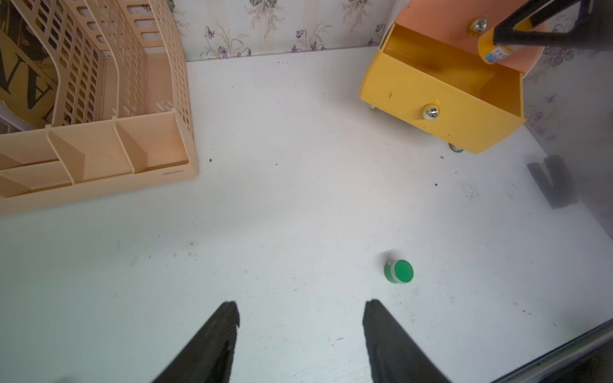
Question: Left or right: which way must the jaws travel to line up with the yellow drawer @ (x=431, y=96)?
Answer: right

Question: How far must I translate sideways so my jaws align with the peach drawer @ (x=437, y=20)? (Unit: millimetres)
Answer: 201 mm to the right

Question: how far till the fingertips are even with the peach drawer @ (x=437, y=20)
(Unit: millimetres)
Answer: about 327 mm

